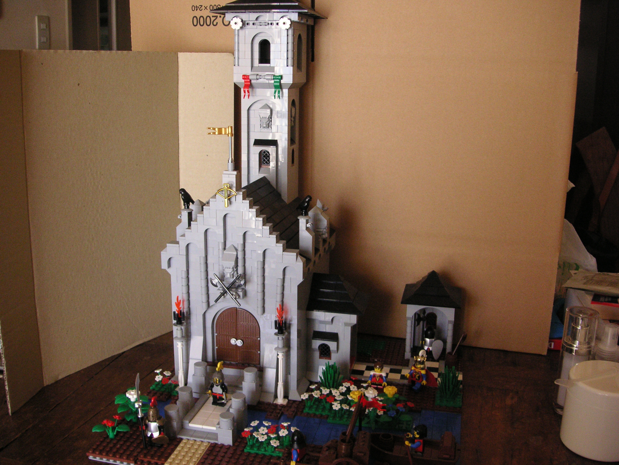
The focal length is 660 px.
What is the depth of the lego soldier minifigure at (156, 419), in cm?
71.9
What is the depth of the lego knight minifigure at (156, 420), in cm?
71.9
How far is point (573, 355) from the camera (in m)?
0.798
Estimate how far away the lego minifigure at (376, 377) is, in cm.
81.8
